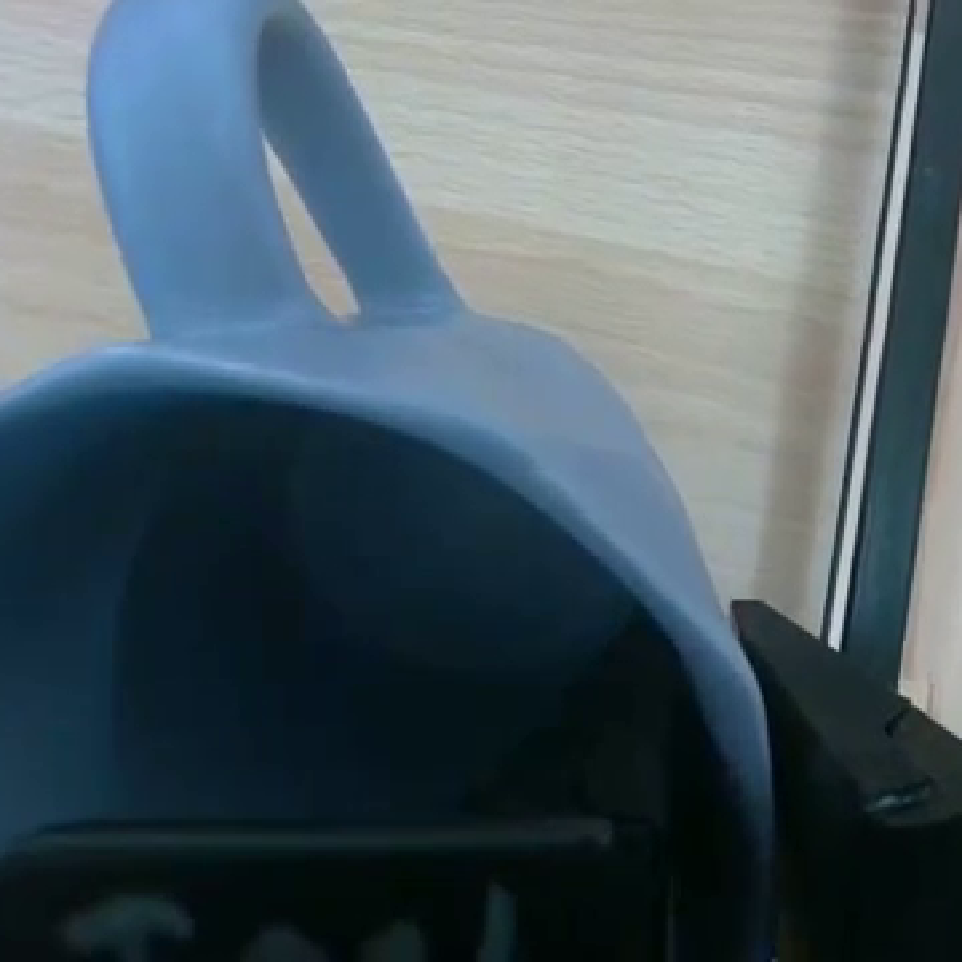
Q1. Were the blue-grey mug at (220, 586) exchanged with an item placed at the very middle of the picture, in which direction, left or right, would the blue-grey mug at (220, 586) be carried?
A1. right

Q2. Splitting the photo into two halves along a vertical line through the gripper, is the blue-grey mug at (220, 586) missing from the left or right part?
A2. right

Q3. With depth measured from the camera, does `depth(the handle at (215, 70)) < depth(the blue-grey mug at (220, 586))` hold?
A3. yes

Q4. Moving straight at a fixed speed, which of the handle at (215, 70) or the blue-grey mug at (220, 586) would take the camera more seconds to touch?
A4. the blue-grey mug

